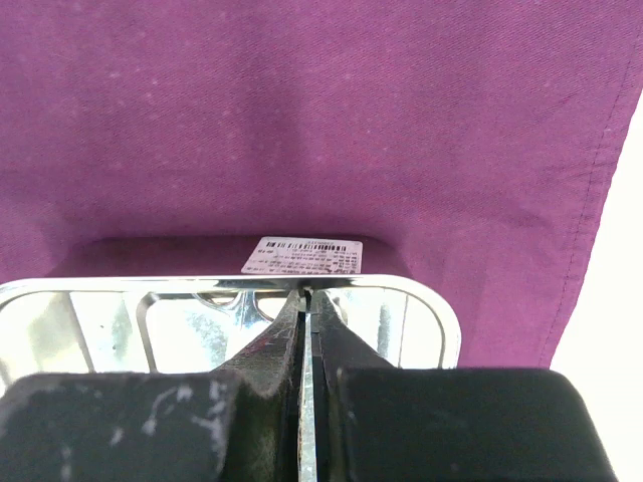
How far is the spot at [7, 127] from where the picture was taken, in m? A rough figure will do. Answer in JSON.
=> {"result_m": 0.14}
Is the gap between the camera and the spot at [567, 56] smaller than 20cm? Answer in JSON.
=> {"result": true}
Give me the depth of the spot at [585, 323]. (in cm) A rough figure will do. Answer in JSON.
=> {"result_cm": 19}
